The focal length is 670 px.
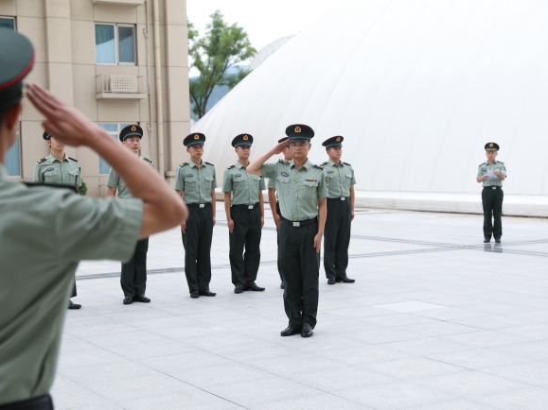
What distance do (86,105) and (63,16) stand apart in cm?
296

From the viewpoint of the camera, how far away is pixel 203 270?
921 centimetres

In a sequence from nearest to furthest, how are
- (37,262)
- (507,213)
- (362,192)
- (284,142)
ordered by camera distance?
(37,262)
(284,142)
(507,213)
(362,192)

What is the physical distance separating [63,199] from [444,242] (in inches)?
547

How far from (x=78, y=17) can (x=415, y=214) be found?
13.2 m

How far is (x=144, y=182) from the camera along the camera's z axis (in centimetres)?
184

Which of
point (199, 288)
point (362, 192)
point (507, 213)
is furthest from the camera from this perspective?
point (362, 192)

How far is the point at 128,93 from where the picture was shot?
22.6 meters

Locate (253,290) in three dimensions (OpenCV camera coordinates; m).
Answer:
(-0.30, 1.23, 9.59)

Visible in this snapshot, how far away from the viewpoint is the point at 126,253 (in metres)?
1.77

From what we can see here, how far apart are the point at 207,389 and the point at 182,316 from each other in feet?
9.24

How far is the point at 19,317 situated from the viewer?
170cm

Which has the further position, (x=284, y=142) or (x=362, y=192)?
(x=362, y=192)

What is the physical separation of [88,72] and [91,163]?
3.15 metres

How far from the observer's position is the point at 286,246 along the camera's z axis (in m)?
7.04

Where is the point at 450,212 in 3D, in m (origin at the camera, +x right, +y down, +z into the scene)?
(5.93, 0.24, 22.57)

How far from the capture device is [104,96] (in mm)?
22403

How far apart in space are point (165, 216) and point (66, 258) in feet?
0.94

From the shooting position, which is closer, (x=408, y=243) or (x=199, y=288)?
(x=199, y=288)

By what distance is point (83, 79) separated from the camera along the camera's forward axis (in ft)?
74.5

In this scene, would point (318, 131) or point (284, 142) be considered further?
point (318, 131)

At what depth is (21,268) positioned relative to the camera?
5.52 feet

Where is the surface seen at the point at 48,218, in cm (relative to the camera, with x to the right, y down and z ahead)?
(-56, 3, 166)
